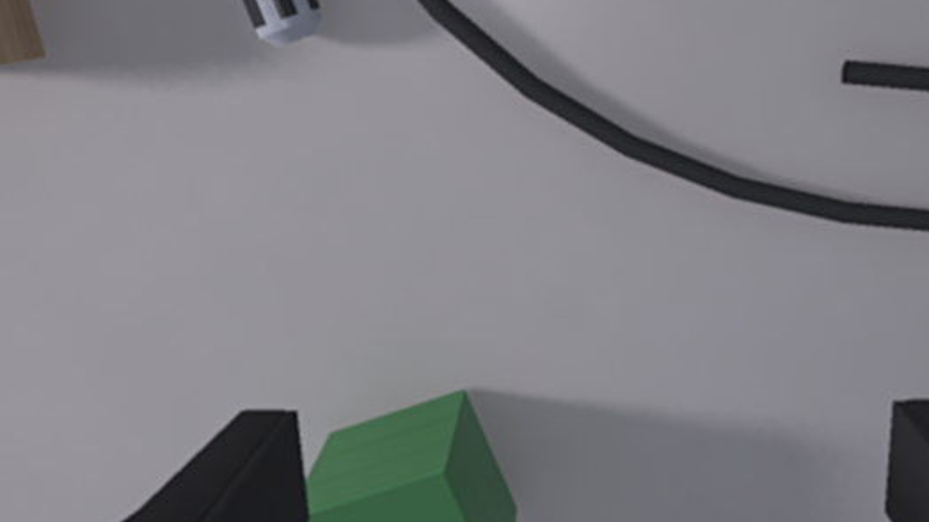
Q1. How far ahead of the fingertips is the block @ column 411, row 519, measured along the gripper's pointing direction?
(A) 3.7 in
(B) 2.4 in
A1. (B)

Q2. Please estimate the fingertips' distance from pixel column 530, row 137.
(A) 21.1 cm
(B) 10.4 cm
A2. (B)

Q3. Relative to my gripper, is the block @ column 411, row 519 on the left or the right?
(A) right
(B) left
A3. (B)

